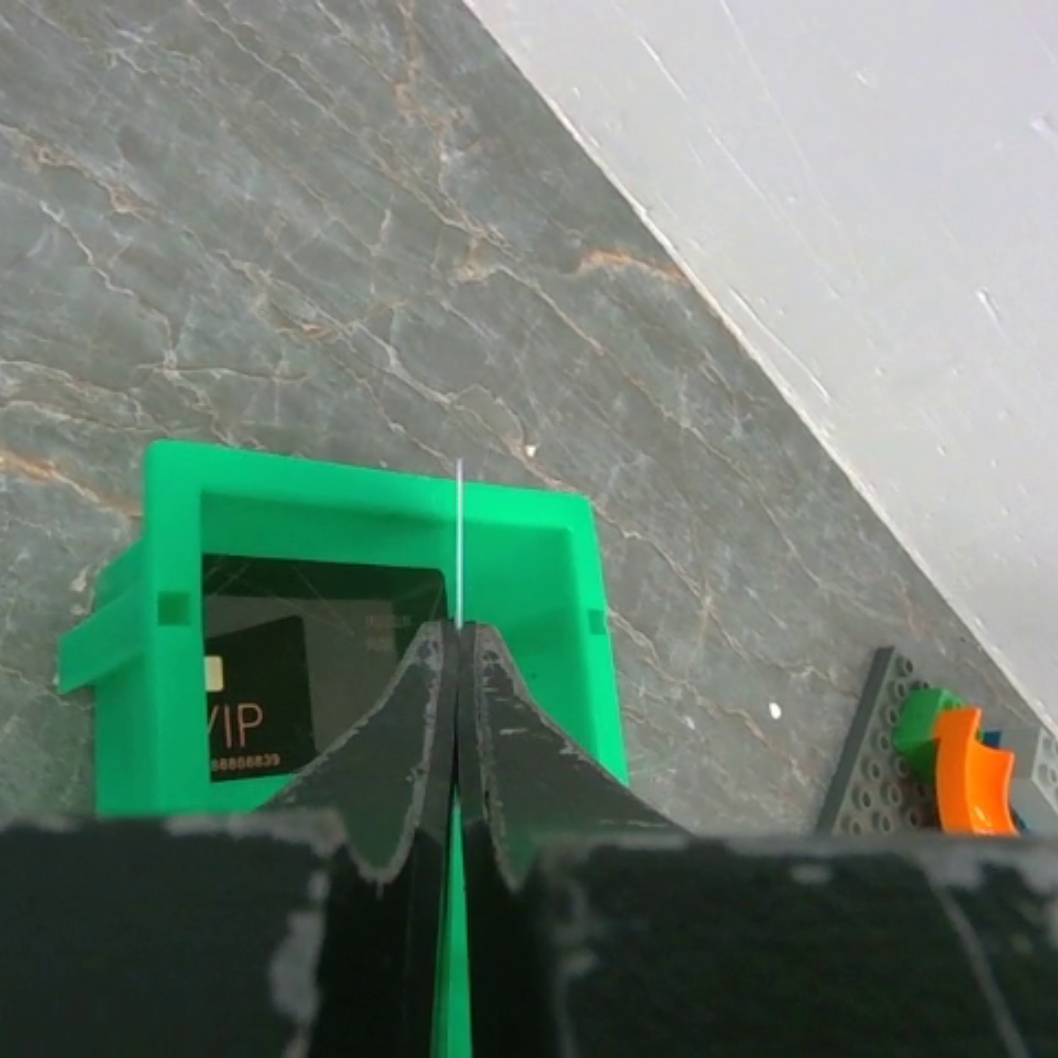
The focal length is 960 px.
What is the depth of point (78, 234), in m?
0.276
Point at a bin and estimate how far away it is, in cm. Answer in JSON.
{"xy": [186, 474], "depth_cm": 19.3}
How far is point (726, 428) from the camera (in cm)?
43.8
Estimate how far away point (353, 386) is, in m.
0.320
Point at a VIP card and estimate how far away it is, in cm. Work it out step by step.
Pixel: (265, 693)
Endpoints: (251, 626), (266, 775)
Apparent size = sqrt((266 - 251)^2 + (775 - 626)^2) = 150 px
True size ≈ 3.7 cm
Depth = focal length * true size / apparent size = 960 * 3.7 / 150 = 23.7 cm
